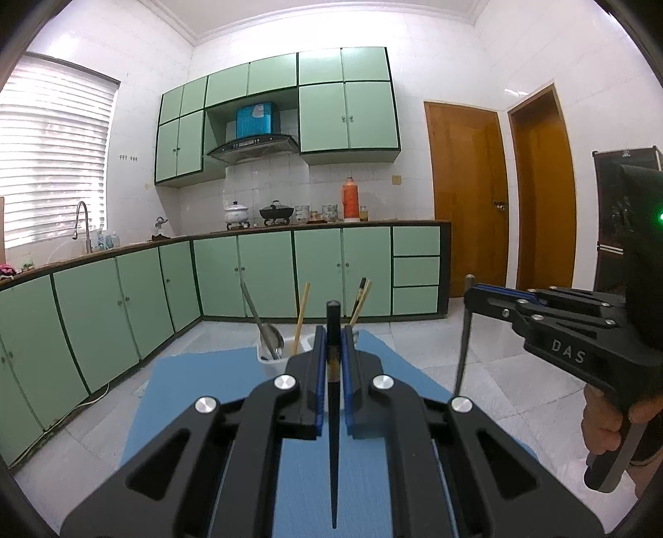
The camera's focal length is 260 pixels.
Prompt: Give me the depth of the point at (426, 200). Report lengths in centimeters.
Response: 225.5

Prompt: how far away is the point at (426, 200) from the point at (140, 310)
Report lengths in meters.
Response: 2.531

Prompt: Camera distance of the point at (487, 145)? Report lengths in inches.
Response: 81.5

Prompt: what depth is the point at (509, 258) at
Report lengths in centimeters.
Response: 228.7

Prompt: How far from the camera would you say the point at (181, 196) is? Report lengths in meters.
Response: 2.451

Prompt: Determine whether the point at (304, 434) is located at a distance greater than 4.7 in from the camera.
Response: nope

